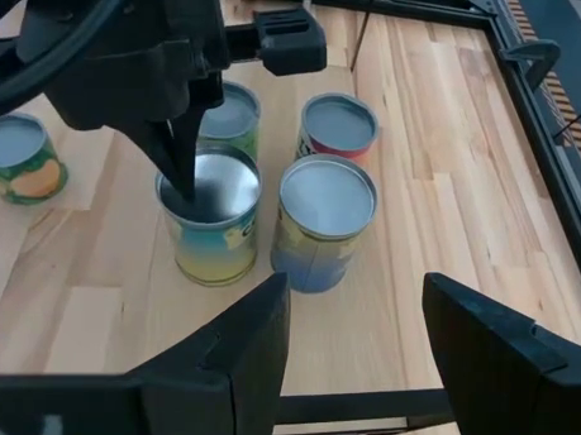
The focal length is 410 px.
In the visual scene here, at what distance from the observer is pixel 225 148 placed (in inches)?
11.61

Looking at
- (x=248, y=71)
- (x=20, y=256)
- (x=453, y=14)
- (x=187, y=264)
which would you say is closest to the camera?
(x=187, y=264)

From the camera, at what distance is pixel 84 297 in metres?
0.370

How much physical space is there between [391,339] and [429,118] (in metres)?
0.314

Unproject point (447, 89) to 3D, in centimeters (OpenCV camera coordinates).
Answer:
(23.1, -18.9, 58.4)

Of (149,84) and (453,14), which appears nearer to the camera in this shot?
(149,84)

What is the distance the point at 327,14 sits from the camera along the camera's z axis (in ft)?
2.112

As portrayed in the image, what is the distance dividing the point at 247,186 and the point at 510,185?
1.237ft

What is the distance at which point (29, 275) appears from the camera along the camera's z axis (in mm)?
376

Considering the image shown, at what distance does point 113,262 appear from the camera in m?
0.389

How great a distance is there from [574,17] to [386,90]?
2962mm

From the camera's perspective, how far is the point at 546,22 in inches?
98.79

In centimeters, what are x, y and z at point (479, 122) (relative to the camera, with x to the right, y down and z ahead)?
(26.5, -13.5, 55.6)

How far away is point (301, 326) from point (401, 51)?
46.0 centimetres

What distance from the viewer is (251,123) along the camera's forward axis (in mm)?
329

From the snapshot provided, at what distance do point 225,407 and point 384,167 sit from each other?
17.92 inches

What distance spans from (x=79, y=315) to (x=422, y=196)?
0.366m

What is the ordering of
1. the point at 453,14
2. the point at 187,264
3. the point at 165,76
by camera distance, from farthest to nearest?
the point at 453,14
the point at 187,264
the point at 165,76

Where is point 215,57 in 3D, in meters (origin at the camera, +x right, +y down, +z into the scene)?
(-0.036, -0.078, 0.204)

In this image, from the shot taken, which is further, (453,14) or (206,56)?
(453,14)

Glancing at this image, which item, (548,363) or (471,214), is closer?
(548,363)

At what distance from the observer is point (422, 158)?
50.2cm

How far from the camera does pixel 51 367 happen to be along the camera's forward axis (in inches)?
13.43
